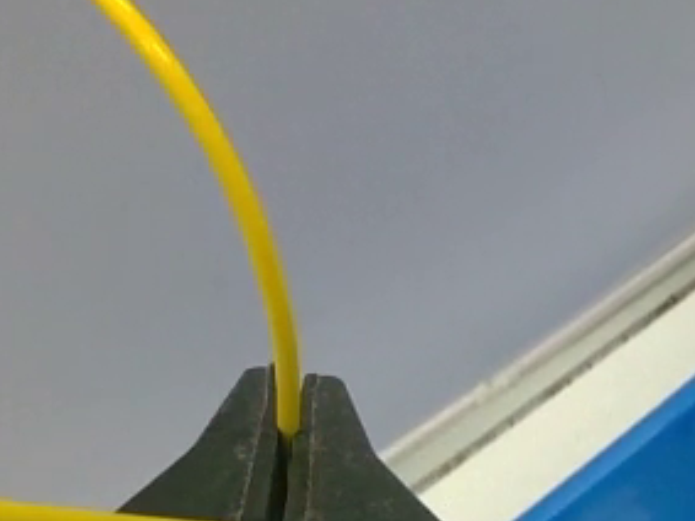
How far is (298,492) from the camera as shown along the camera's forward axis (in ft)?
0.312

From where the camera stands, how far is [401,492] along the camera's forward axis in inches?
3.73

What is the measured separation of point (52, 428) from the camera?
0.492 metres

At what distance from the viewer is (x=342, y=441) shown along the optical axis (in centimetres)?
11.0

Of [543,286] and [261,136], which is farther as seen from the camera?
[543,286]

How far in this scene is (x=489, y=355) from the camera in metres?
0.653

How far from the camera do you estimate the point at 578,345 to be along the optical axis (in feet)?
2.201

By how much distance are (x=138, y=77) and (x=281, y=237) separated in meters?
0.124

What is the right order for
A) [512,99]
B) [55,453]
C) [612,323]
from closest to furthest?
[55,453]
[512,99]
[612,323]

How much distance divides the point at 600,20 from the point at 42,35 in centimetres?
31.2

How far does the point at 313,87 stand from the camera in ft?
1.534

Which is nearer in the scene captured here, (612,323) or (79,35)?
(79,35)

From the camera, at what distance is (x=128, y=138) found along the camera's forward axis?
1.412 ft

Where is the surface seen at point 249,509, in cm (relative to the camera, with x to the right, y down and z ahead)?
(-0.9, 2.4, 9.1)

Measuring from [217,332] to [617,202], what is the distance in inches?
11.35

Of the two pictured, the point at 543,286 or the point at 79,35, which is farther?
the point at 543,286

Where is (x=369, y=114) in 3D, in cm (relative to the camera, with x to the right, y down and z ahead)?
(1.1, -7.4, 49.4)

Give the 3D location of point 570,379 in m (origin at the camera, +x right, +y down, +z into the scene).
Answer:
(0.152, 0.081, 0.653)

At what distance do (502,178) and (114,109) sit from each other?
0.806 feet

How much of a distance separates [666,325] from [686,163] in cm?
11.1

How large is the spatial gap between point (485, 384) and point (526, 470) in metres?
0.078

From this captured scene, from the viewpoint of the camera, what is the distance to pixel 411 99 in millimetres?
504

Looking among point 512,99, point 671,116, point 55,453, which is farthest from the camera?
point 671,116
